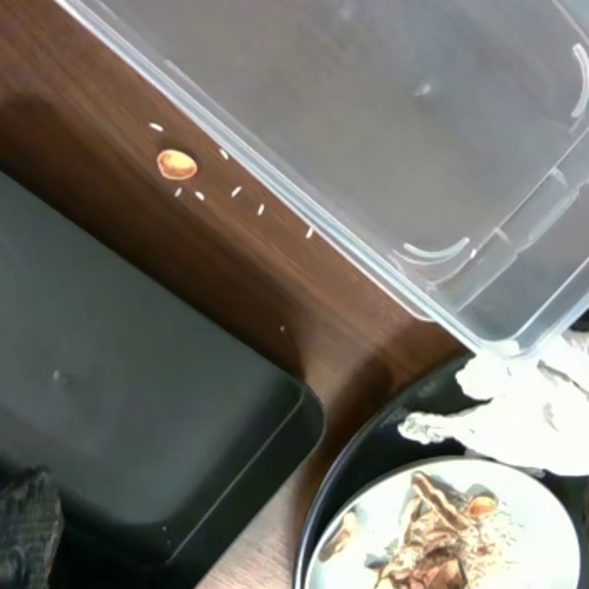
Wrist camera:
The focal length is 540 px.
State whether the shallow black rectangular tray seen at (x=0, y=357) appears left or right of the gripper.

left

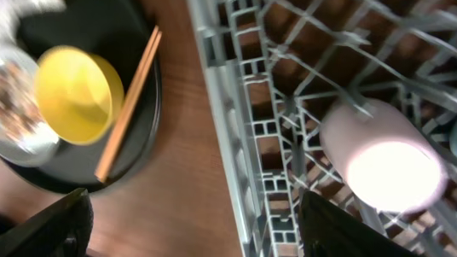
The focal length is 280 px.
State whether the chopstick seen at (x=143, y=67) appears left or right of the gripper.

left

